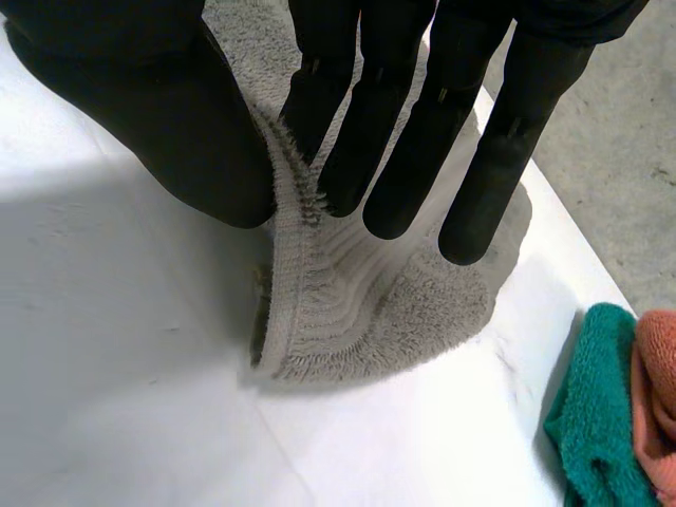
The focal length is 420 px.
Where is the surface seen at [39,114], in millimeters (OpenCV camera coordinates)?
(-94, -43, 131)

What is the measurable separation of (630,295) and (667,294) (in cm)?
4.1

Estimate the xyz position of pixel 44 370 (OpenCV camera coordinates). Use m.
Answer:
(-0.071, 0.029, 0.101)

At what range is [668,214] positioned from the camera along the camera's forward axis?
484mm

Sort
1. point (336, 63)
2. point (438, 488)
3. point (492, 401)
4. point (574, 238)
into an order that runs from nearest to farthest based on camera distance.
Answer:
point (336, 63) → point (438, 488) → point (492, 401) → point (574, 238)

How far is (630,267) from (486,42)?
0.551 metres

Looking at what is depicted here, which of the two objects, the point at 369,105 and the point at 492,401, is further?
the point at 492,401

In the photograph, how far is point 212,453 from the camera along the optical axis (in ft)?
0.383

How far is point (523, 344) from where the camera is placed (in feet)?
0.898

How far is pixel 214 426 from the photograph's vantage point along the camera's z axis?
12.1 cm

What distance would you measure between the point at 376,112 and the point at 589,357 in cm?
23.4

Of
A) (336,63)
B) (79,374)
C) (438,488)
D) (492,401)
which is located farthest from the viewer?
(492,401)

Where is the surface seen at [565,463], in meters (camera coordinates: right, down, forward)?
(0.116, 0.107, 0.207)

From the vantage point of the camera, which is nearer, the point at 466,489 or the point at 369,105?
the point at 369,105

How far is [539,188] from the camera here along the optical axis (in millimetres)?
511

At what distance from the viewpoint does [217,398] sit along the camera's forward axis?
125mm

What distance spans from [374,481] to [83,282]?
0.117 m

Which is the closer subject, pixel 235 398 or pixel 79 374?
pixel 79 374

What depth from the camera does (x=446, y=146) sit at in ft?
0.427

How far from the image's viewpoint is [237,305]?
145 millimetres

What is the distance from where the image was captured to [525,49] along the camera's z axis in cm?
10.0

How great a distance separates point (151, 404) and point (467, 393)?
155 millimetres
